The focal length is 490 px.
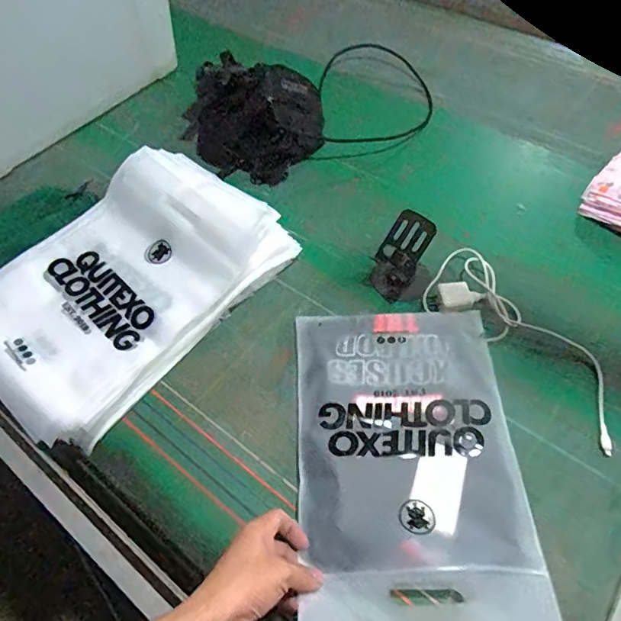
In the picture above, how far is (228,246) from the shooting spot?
653 mm

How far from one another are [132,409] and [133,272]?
0.20m

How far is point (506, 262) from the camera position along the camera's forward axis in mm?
727

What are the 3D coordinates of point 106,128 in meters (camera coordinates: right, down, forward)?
(-0.412, -0.367, 0.985)

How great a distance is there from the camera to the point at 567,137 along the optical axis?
870 mm

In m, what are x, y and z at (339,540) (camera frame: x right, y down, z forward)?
(0.029, 0.232, 0.492)

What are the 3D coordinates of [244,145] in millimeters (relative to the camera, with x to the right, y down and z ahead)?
(-119, -298, 880)

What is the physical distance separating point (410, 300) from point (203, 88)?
60.4 centimetres

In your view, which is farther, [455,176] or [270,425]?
[455,176]

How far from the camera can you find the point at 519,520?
497 mm

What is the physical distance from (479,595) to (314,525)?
167 mm

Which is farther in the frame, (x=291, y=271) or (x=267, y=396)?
(x=291, y=271)

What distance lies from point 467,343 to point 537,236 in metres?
0.25

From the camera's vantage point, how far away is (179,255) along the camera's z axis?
68.5 cm

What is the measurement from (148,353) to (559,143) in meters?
0.78

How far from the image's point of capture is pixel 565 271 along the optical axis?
0.71 meters

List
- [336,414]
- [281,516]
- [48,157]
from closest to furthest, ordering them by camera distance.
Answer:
[281,516] → [336,414] → [48,157]

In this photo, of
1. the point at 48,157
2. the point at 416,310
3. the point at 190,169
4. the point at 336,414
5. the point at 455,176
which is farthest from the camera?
the point at 48,157

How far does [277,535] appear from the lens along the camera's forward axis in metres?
0.48

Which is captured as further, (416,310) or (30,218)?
(30,218)

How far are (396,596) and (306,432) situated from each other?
187 mm

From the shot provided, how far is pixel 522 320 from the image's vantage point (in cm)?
65.6

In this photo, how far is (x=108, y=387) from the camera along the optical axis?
22.93 inches
